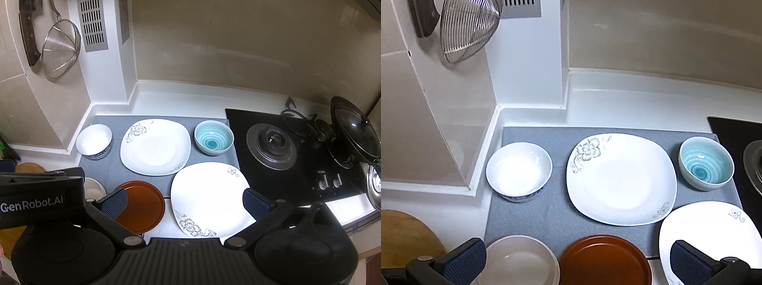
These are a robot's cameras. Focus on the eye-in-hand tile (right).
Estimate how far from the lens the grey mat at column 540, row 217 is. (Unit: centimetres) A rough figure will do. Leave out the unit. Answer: 49
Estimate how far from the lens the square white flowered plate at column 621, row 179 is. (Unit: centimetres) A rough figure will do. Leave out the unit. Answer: 54
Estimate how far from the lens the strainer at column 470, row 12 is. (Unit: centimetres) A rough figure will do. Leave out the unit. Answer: 29
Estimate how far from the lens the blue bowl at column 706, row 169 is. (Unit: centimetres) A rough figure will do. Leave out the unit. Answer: 56
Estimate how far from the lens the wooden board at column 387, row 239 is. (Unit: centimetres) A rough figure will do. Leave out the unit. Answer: 45
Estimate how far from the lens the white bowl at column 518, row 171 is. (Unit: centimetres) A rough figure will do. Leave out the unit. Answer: 51
